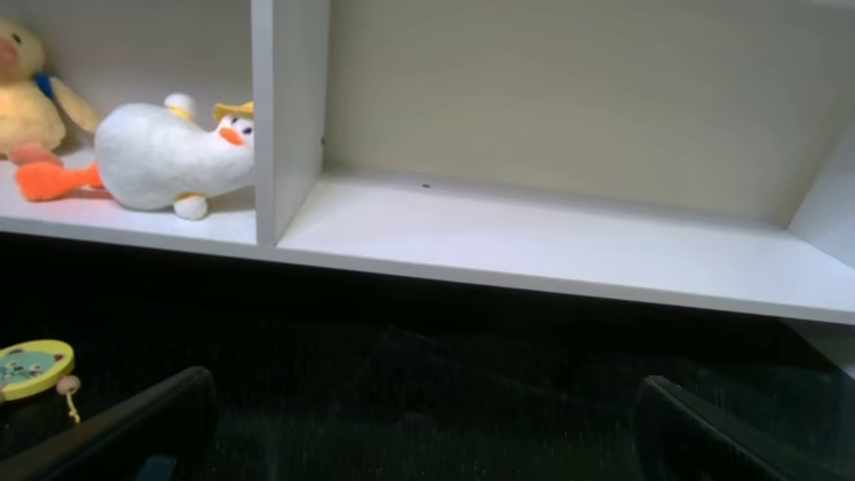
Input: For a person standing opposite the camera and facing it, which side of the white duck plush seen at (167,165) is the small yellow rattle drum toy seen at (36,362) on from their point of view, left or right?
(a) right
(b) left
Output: a
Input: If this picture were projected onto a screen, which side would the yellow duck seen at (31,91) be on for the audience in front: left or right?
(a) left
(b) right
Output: a
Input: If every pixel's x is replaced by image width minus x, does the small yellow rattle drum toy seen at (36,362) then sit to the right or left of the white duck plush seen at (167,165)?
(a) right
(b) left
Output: a
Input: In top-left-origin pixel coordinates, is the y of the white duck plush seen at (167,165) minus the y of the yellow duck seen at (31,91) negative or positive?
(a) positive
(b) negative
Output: a
